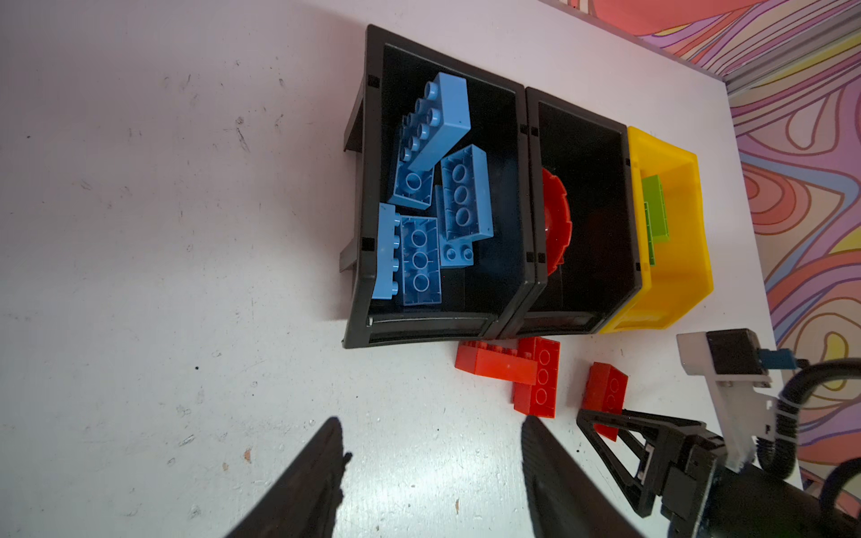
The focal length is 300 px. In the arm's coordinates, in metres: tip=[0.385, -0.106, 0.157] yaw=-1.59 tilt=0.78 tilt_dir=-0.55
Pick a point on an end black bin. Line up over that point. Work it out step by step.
End black bin: at (485, 290)
Spot straight below the gripper: (345, 372)
Offset right in the picture ≈ 0.101 m
Offset up in the picture ≈ 0.057 m
Picture right, in the arm's axes = (cos(yaw), sin(yaw)) = (cos(-1.59), sin(-1.59)) = (-0.019, -1.000)
Picture up, in the arm's axes = (-sin(yaw), cos(yaw)) = (1.000, -0.019)
Move = offset right × picture right + offset up × picture up = 0.101 × (-0.019, -1.000) + 0.057 × (1.000, -0.019) = (0.055, -0.102) m
Goal = tip + move = (0.385, -0.106) + (0.055, -0.102) = (0.440, -0.208) m
Distance to move = √(0.055² + (-0.102)²) = 0.116 m
Lined up to begin with (within 0.02 m)? 0.116 ≥ 0.02, so no
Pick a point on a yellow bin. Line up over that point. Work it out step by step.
Yellow bin: at (677, 281)
Spot straight below the gripper: (345, 372)
Offset right in the picture ≈ 0.358 m
Offset up in the picture ≈ 0.075 m
Picture right, in the arm's axes = (cos(yaw), sin(yaw)) = (cos(-1.59), sin(-1.59)) = (-0.019, -1.000)
Picture up, in the arm's axes = (-sin(yaw), cos(yaw)) = (1.000, -0.019)
Move = offset right × picture right + offset up × picture up = 0.358 × (-0.019, -1.000) + 0.075 × (1.000, -0.019) = (0.068, -0.359) m
Goal = tip + move = (0.385, -0.106) + (0.068, -0.359) = (0.453, -0.465) m
Distance to move = √(0.068² + (-0.359)²) = 0.365 m
Lined up to begin with (within 0.02 m)? 0.365 ≥ 0.02, so no
